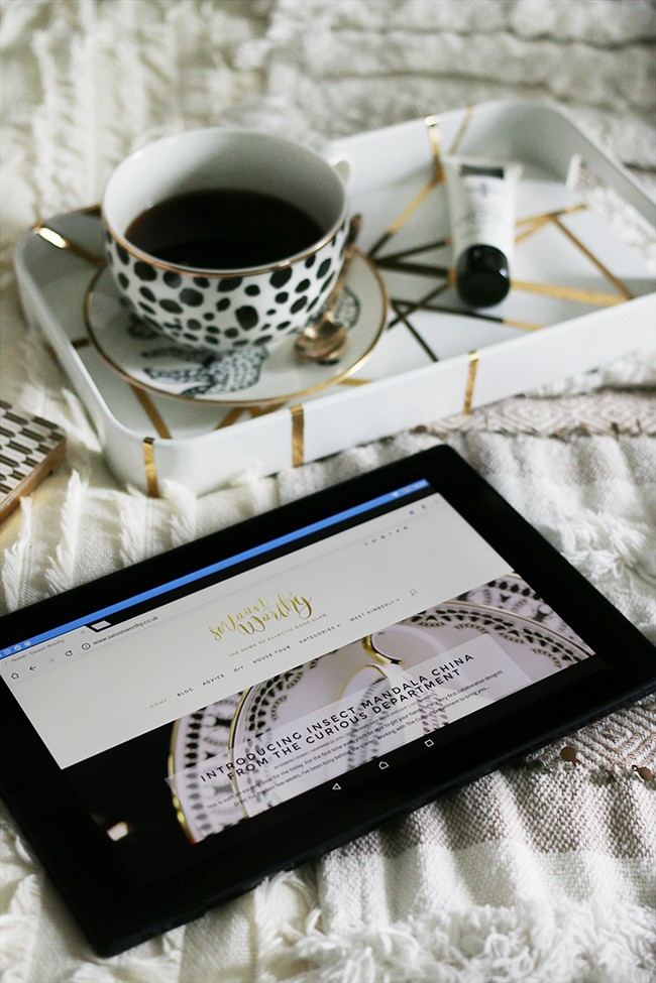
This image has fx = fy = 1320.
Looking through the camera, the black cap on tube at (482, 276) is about 0.677 m away.
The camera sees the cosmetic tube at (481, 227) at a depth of 0.696 m.
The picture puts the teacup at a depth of 0.594 m.
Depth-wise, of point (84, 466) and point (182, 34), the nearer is point (84, 466).
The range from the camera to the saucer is 0.648 m.
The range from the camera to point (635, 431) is 0.658 m.
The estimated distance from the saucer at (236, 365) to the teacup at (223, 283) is 0.063 m.
